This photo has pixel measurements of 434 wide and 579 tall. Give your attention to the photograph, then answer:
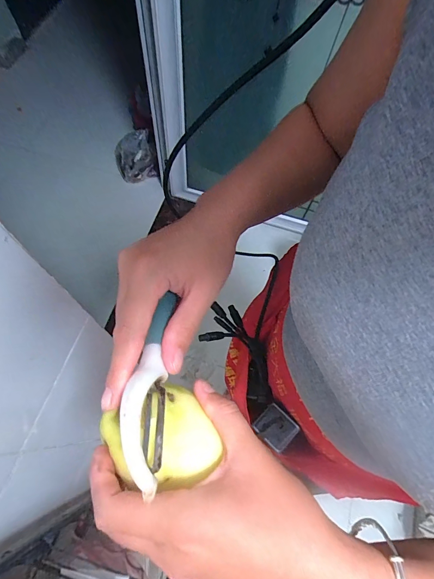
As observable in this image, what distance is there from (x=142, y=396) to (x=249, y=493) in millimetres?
80

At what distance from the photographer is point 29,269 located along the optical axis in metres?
0.33

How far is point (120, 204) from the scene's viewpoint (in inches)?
66.50

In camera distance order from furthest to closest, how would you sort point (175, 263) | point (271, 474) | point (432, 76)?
point (175, 263) > point (271, 474) > point (432, 76)

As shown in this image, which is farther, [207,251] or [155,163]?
[155,163]

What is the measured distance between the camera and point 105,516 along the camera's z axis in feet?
0.56

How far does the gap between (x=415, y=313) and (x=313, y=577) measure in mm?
145

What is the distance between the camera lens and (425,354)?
16.5cm

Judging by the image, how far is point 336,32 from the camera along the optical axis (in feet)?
2.75

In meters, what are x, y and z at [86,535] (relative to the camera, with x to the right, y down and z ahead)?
(-0.253, 0.476, 0.622)

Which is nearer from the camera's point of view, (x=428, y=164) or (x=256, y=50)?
(x=428, y=164)

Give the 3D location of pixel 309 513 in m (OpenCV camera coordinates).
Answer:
(0.052, 0.125, 0.179)

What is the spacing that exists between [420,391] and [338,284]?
0.07 m

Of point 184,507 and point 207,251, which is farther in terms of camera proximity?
point 207,251

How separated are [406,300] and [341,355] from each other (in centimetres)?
5.2

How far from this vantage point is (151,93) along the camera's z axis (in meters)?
1.22

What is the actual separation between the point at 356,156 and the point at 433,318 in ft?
0.35

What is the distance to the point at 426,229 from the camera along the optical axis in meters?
0.16

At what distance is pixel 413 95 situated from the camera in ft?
0.55

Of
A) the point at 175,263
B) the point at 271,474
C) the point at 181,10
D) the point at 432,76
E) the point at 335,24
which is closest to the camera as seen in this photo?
the point at 432,76

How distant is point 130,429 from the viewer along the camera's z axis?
0.17 metres

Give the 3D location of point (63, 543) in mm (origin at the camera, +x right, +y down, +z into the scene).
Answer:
(-272, 451, 569)

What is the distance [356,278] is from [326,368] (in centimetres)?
6.5
